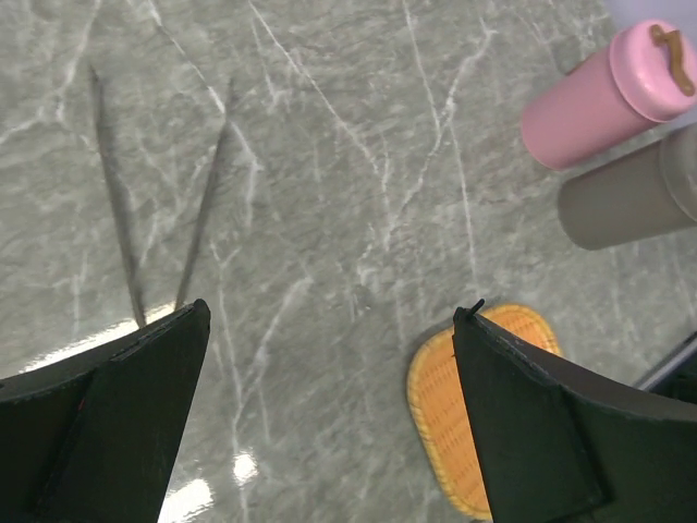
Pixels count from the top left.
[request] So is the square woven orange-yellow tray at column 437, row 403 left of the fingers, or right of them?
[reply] right
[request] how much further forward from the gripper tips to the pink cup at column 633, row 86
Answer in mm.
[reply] around 329 mm
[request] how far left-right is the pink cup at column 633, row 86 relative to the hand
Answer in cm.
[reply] 29 cm to the right
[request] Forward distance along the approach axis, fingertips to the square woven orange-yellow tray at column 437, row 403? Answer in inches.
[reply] around 4 in
